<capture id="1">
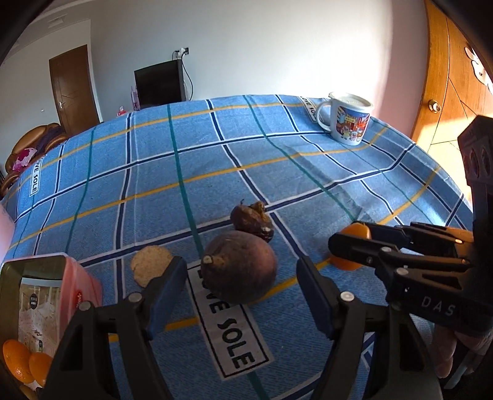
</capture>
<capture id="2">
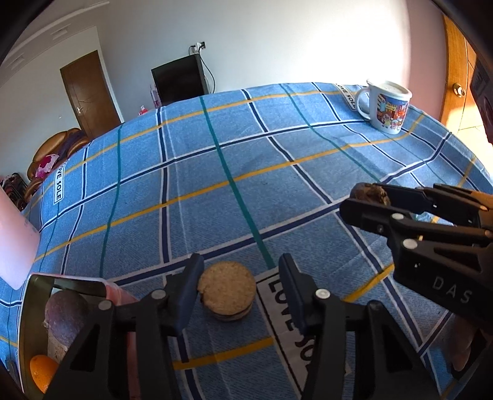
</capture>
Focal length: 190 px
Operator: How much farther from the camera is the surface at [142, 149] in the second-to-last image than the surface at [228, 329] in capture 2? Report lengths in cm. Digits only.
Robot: 15.3
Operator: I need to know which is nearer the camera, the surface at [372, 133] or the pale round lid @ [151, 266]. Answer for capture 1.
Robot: pale round lid @ [151, 266]
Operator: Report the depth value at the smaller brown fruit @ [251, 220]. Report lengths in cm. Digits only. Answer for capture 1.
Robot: 13.9
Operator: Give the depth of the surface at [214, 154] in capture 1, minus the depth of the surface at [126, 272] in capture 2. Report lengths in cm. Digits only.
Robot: 12.8
